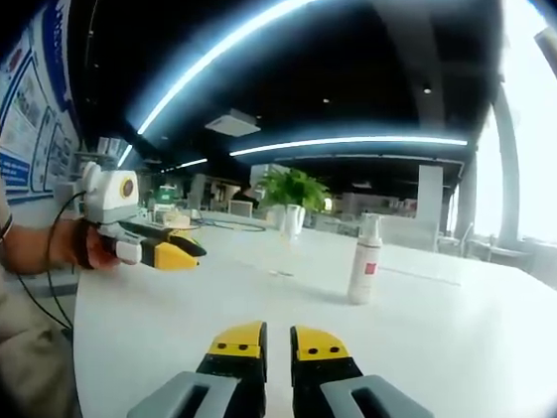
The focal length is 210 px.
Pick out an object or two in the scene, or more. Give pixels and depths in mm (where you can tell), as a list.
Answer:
- slim white pump bottle (359, 268): 254 mm
- white table (454, 348)
- potted plant (293, 199): 951 mm

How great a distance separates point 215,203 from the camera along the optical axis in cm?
517.6

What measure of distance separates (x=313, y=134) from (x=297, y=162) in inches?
51.70

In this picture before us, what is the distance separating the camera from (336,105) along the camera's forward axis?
9.445ft

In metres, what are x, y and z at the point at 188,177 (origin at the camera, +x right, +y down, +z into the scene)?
(-2.414, -0.878, 5.238)

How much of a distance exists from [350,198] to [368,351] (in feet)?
16.84

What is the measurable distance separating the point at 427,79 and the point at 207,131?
426.1 centimetres

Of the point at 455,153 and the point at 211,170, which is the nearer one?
the point at 455,153

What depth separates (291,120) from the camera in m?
3.58

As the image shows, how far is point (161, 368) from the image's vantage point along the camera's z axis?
0.10m

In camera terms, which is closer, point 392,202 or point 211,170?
point 392,202

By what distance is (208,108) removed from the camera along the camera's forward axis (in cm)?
340.5

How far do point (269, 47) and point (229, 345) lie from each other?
2.65 m

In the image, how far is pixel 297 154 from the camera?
16.448 feet

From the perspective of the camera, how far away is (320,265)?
0.46m

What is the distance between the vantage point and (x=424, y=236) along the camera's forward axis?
940mm

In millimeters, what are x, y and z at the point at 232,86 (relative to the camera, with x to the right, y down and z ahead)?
(-694, -1863, 2758)

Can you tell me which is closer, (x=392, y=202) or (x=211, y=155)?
(x=392, y=202)
